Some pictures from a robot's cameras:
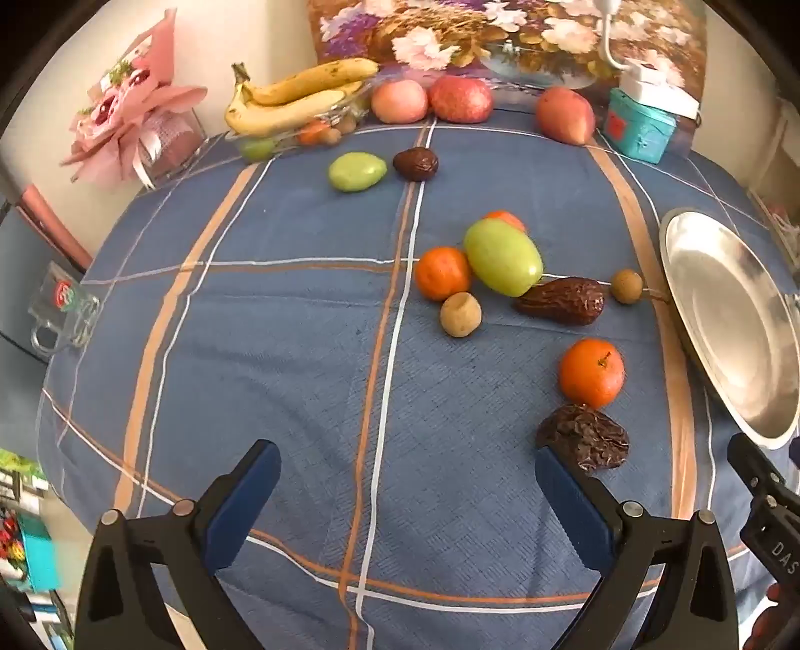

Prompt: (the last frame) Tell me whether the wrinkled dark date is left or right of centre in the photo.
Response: right

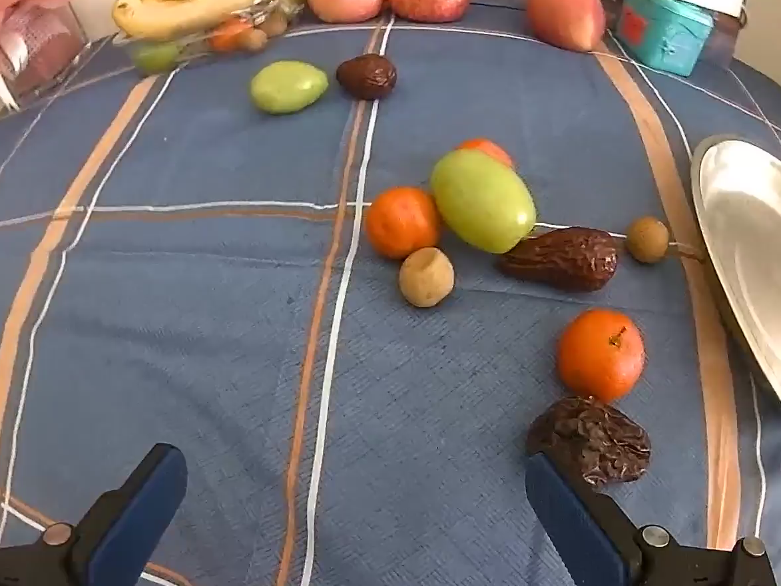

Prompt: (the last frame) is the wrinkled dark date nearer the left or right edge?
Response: right

